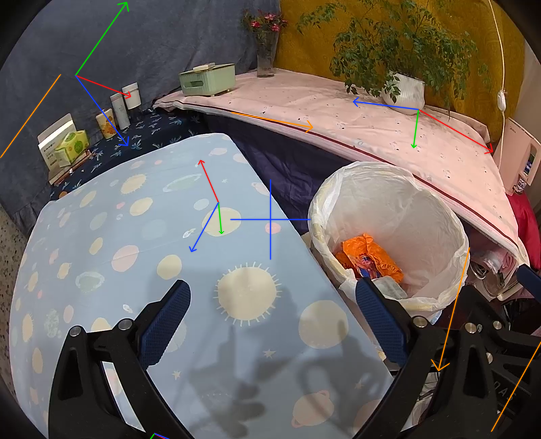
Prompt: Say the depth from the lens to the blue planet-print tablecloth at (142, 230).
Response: Approximately 10.6 in

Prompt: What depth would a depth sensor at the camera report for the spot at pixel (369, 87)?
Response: Approximately 21.1 in

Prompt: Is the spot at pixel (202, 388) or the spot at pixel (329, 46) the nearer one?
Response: The spot at pixel (202, 388)

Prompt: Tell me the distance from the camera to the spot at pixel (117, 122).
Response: Approximately 28.2 in

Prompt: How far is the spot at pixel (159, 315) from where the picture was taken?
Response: Approximately 2.9 in

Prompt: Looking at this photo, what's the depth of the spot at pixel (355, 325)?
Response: Approximately 6.9 in

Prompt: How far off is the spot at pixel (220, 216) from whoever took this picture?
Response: Approximately 11.1 in

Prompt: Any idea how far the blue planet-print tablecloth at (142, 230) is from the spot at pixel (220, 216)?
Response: Approximately 4.9 in

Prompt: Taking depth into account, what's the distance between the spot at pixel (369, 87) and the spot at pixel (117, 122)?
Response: Approximately 42.6 in

